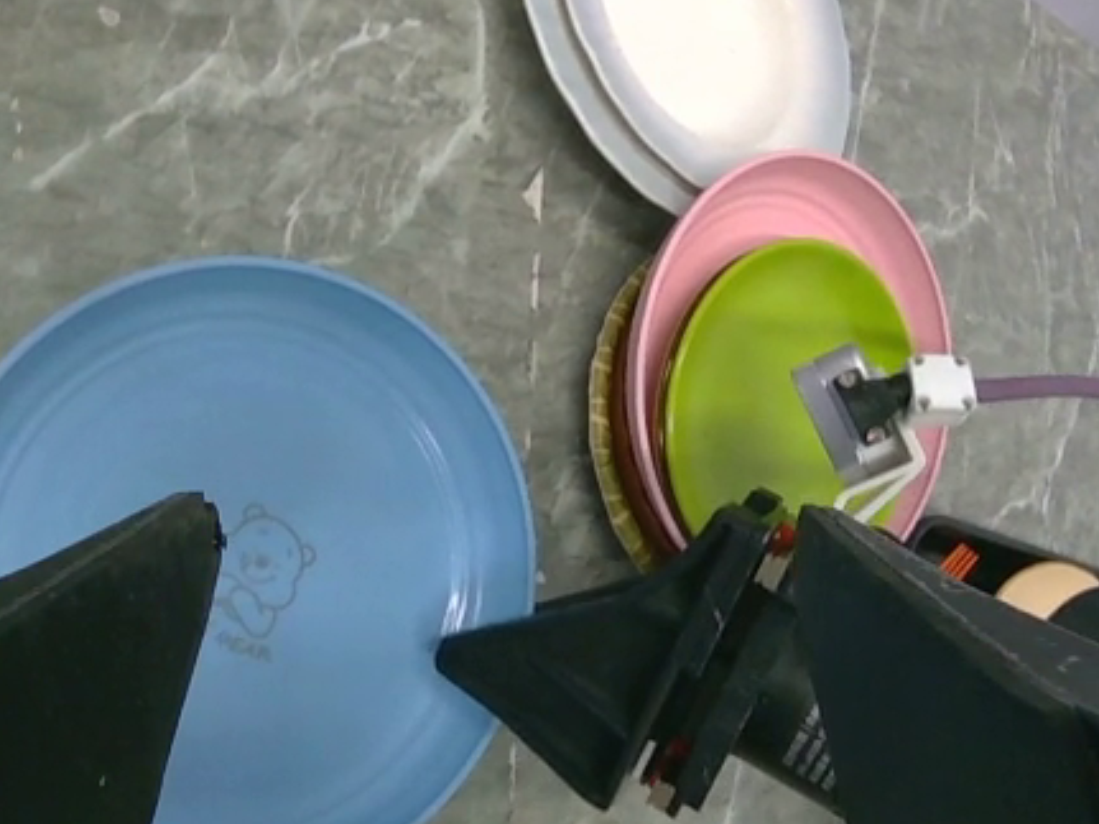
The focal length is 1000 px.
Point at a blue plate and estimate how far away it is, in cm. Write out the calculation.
Position in the image: (256, 383)
Edges: (57, 316), (438, 808)
Apparent size = sqrt((438 - 57)**2 + (808 - 316)**2) = 622 px
Actual size ~ 19.8 cm
Distance from the camera = focal length * actual size / apparent size = 1000 * 19.8 / 622 = 31.8 cm
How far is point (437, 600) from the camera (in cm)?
37.0
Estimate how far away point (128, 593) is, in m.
0.12
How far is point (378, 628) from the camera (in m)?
0.36
